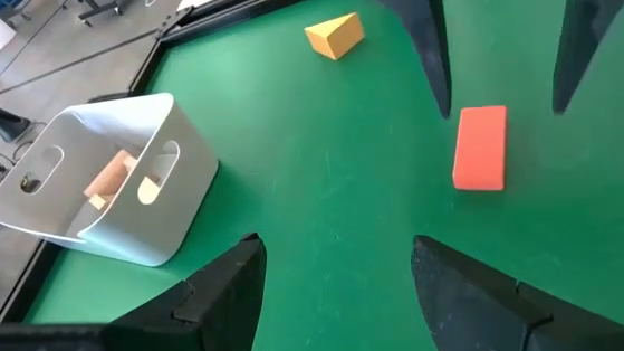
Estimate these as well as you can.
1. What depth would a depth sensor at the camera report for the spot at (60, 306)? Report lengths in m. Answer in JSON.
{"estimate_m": 0.337}
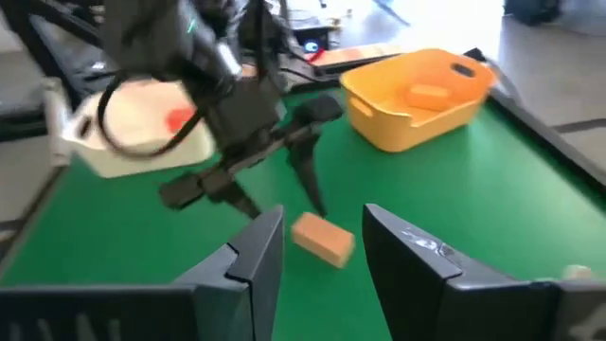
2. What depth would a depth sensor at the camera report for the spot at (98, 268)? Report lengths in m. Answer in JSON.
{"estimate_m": 0.348}
